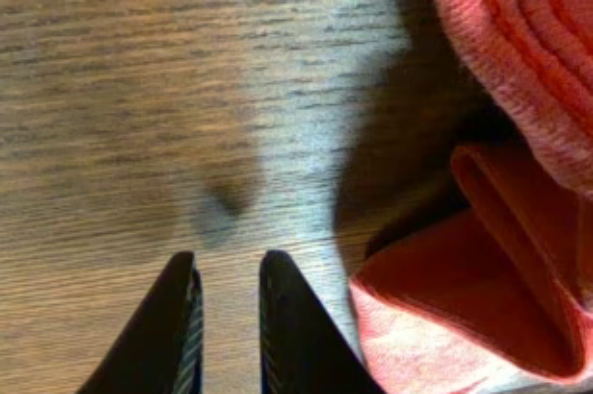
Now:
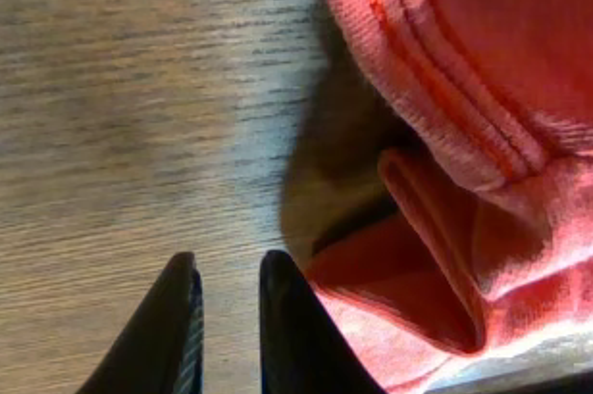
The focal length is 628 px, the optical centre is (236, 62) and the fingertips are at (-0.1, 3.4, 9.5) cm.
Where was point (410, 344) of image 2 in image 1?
[462, 353]
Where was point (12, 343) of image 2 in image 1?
[38, 342]
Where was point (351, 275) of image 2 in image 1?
[411, 281]
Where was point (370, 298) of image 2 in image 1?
[441, 309]
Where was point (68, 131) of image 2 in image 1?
[112, 116]
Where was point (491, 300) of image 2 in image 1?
out of view
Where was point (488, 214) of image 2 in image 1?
out of view
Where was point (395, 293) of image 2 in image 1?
[466, 303]
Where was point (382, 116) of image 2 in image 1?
[464, 106]
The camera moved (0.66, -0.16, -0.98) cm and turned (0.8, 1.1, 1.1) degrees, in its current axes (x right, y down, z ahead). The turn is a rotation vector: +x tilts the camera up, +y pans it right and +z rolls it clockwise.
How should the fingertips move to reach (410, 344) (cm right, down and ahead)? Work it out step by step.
Same point in image 1: (462, 353)
Lens distortion: small
Corrected for the turn = (462, 353) rotated by (-0.8, -1.1, -1.1) degrees = (456, 357)
Shift in x = 456 - 410 = 46 px
Pixels from centre = 456 - 236 = 220 px
Depth = (focal length * move right - pixels from centre * move ahead) / shift = (628 * 0.66 - 220 * (-0.98)) / 46 = (414.48 - (-215.6)) / 46 = 630.08 / 46 = 13.7 cm
Right of the camera = (x - centre x) * depth / focal length = (410 - 236) * 13.7 / 628 = 3.8 cm
Down from the camera = (y - centre y) * depth / focal length = (344 - 62) * 13.7 / 628 = 6.2 cm
Offset = (right, down, depth) - fingertips = (3.8, 6.2, 13.7) - (-0.1, 3.4, 9.5) = (3.9, 2.8, 4.2) cm
Would closing now pinch that exact spot? no
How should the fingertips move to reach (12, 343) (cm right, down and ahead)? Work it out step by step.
Same point in image 1: (38, 342)
Lens distortion: small
Corrected for the turn = (38, 342) rotated by (-0.8, -1.1, -1.1) degrees = (29, 358)
Shift in x = 29 - 12 = 17 px
Pixels from centre = 29 - 236 = -207 px
Depth = (focal length * move right - pixels from centre * move ahead) / shift = (628 * 0.66 - (-207) * (-0.98)) / 17 = (414.48 - 202.86) / 17 = 211.62 / 17 = 12.4 cm
Right of the camera = (x - centre x) * depth / focal length = (12 - 236) * 12.4 / 628 = -4.4 cm
Down from the camera = (y - centre y) * depth / focal length = (343 - 62) * 12.4 / 628 = 5.5 cm
Offset = (right, down, depth) - fingertips = (-4.4, 5.5, 12.4) - (-0.1, 3.4, 9.5) = (-4.3, 2.1, 2.9) cm
Would closing now pinch that exact spot? no
